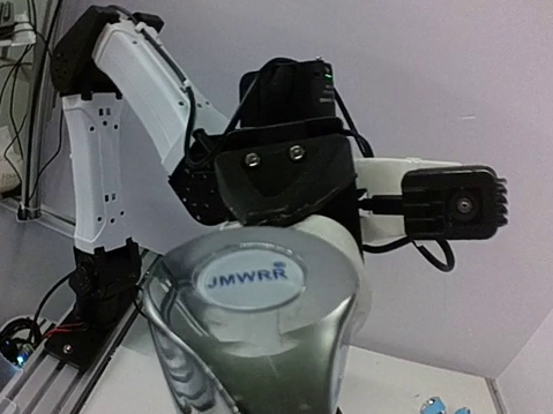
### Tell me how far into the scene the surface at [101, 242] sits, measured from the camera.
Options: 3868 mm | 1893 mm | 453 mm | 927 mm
453 mm

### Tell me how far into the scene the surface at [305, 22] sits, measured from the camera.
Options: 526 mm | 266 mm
526 mm

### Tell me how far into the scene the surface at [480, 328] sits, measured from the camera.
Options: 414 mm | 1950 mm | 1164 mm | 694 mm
694 mm

